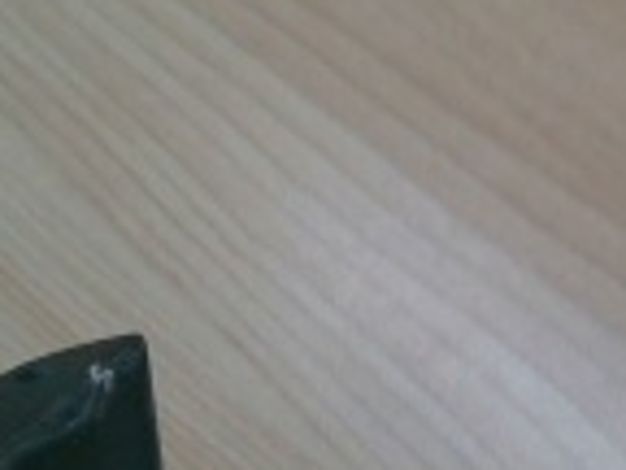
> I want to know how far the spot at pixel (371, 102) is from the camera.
9.5 inches
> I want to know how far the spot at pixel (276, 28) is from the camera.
10.3 inches
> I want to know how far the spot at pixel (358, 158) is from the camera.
9.1 inches
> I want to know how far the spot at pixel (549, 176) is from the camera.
8.5 inches
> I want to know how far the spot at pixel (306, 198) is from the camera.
8.9 inches
